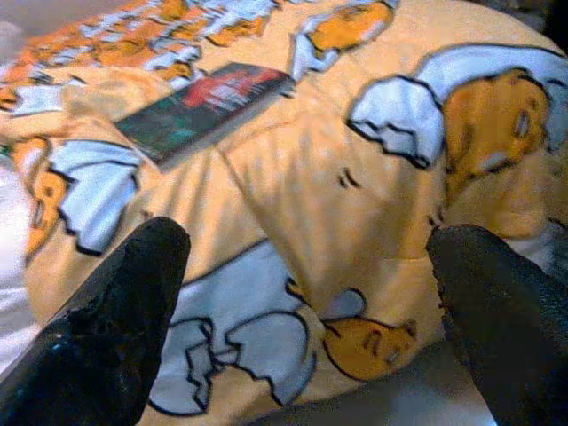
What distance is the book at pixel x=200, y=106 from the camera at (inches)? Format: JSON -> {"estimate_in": 18.2}
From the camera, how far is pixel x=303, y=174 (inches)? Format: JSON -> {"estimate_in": 15.8}
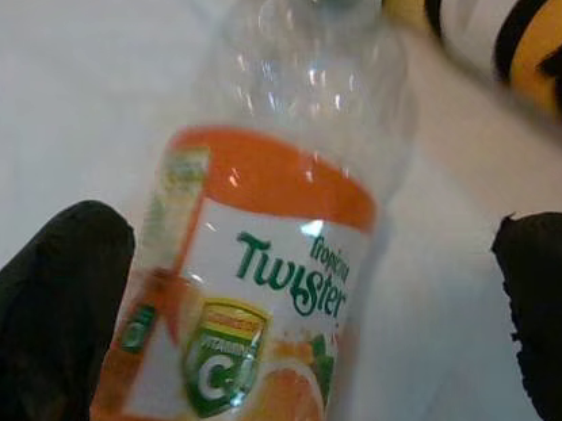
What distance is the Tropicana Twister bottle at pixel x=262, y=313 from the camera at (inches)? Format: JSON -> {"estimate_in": 4.4}
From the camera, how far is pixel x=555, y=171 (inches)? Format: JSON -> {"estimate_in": 6.1}
